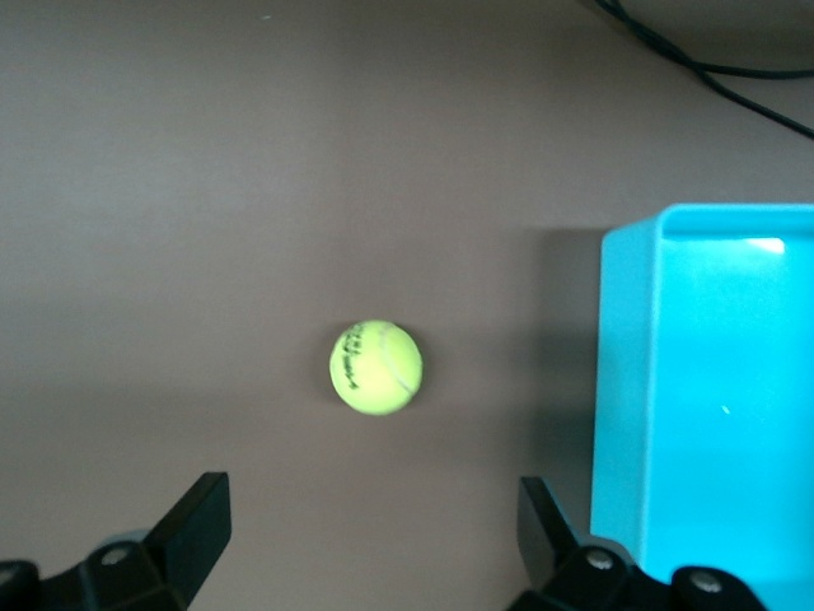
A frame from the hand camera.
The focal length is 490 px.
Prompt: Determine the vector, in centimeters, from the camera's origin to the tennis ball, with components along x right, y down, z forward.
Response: [-2.5, 3.4, 34.0]

